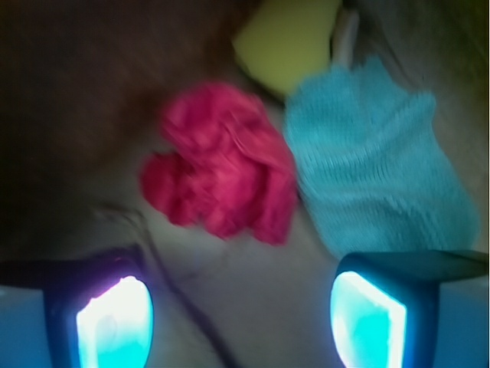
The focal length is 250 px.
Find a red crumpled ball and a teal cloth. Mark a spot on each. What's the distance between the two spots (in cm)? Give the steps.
Red crumpled ball: at (223, 172), depth ≈ 9.0 cm
Teal cloth: at (374, 169), depth ≈ 10.9 cm
Offset across the image ≈ 6.6 cm
Depth offset = 10.9 - 9.0 = 1.9 cm
Straight-line distance = √(offset across the image² + depth offset²) = √(6.6² + 1.9²) = 6.9 cm
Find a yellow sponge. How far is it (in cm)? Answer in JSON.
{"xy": [287, 42], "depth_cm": 10.8}
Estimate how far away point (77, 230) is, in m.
0.13
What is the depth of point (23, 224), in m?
0.12
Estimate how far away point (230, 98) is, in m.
0.09
